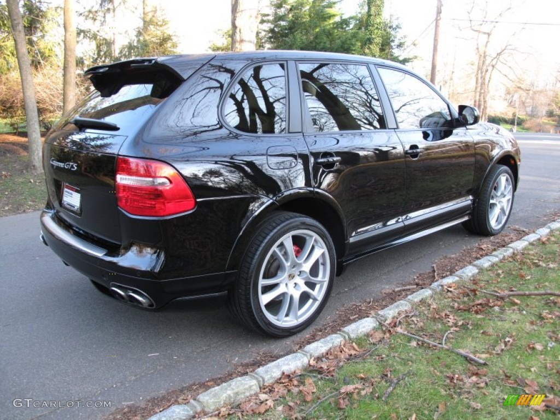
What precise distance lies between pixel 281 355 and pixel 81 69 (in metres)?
17.8

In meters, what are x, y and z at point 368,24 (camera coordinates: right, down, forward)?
(4.26, -8.91, 20.72)

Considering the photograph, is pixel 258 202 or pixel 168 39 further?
pixel 168 39

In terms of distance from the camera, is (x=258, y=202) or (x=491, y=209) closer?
(x=258, y=202)

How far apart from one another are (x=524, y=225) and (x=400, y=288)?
10.0 ft

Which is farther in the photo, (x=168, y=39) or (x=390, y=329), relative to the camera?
(x=168, y=39)

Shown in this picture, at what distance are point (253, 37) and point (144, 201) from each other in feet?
27.8

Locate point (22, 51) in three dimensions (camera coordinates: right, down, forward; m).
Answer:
(-5.35, -3.29, 8.97)

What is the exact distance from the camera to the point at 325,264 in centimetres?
314

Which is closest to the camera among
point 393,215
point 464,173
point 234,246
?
point 234,246

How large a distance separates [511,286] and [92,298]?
3.51 metres

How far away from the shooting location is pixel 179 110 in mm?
2531

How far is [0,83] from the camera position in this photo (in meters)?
14.6

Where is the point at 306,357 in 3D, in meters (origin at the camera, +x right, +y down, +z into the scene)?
(0.16, 0.90, 2.63)

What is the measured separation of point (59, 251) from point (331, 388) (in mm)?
1974

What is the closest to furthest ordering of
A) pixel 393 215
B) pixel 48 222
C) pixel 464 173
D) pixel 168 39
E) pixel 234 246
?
pixel 234 246 → pixel 48 222 → pixel 393 215 → pixel 464 173 → pixel 168 39

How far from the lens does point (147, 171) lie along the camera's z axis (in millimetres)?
2316

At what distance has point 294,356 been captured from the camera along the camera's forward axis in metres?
2.64

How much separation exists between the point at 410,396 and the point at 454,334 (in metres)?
0.79

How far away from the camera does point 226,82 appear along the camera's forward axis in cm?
274

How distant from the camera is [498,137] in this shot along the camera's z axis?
4.92m

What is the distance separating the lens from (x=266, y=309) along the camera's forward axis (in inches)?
121

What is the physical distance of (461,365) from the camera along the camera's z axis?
259 cm
